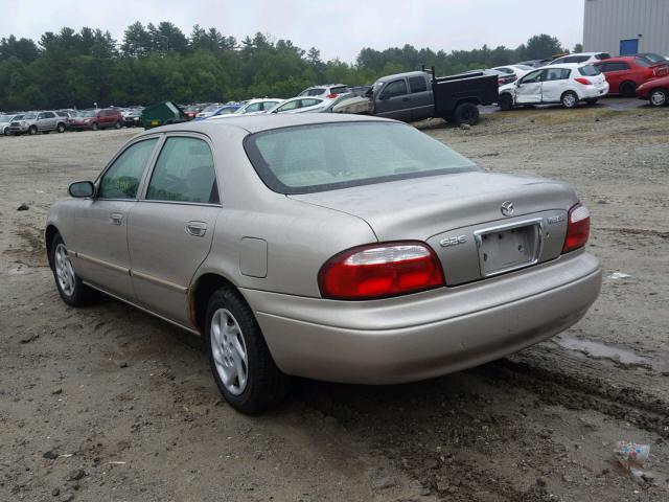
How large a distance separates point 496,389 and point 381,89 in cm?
2035

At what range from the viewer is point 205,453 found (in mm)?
3443

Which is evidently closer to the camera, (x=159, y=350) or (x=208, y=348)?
(x=208, y=348)

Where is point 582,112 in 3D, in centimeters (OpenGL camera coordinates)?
(762, 425, -2189)

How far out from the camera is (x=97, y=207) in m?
5.20

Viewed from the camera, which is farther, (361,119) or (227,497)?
(361,119)

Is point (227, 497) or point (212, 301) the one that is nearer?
point (227, 497)

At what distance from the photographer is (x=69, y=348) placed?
5105 mm

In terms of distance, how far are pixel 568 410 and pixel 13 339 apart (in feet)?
13.3

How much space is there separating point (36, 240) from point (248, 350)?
7.11m

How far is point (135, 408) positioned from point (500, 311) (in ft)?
6.94

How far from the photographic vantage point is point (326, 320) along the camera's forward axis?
122 inches

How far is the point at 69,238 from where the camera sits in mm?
5738

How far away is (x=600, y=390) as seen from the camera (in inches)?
150

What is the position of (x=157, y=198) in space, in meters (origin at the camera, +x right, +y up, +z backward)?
(-1.12, 0.33, -4.50)

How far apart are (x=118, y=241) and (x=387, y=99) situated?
63.5 ft

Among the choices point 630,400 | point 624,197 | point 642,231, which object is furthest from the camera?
point 624,197

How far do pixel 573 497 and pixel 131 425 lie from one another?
2.25 metres

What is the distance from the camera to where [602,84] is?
76.1 feet

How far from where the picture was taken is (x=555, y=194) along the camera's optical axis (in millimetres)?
3650

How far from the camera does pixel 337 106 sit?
80.0 feet

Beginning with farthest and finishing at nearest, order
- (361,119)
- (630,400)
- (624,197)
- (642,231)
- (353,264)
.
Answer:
(624,197)
(642,231)
(361,119)
(630,400)
(353,264)

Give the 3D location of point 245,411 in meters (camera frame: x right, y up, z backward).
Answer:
(-0.47, -0.84, -3.76)
